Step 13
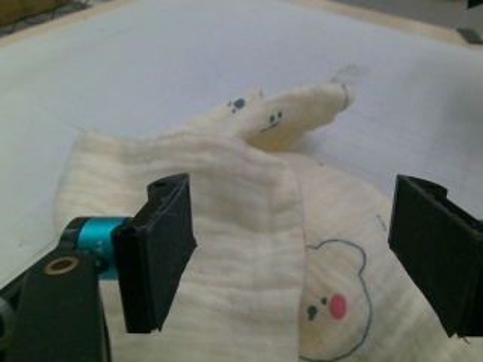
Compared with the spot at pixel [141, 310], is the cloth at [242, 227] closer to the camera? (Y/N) N
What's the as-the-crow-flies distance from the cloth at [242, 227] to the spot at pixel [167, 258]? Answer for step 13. Around 3.5 cm, point to point.
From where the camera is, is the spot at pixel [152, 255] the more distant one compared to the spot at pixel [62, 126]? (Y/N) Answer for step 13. N
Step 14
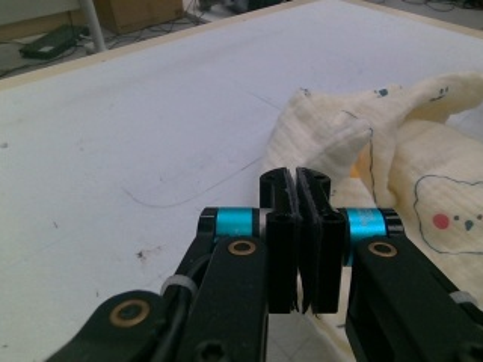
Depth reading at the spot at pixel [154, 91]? Close to 30.9 cm.
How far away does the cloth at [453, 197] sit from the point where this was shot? It's about 16.0 cm away.
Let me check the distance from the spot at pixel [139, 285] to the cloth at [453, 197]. About 16.3 cm apart.
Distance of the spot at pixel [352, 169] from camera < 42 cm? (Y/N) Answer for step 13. Y
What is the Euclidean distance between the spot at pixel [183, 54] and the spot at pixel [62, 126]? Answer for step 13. approx 14.2 cm
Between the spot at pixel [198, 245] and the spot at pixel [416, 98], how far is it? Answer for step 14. Roughly 17.0 cm.
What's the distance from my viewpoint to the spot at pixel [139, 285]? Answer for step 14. I'd estimate 16.1 cm.
